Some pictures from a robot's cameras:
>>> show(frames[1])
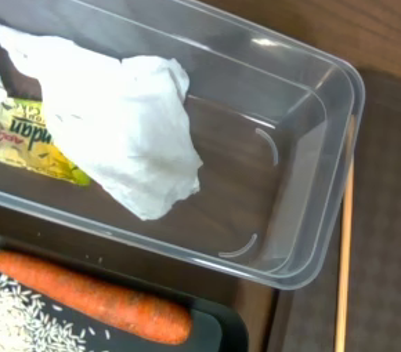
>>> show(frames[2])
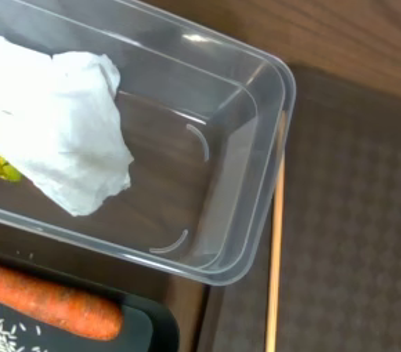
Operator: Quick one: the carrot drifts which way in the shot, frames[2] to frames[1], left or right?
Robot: Right
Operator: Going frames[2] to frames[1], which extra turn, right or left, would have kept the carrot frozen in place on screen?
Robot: Right
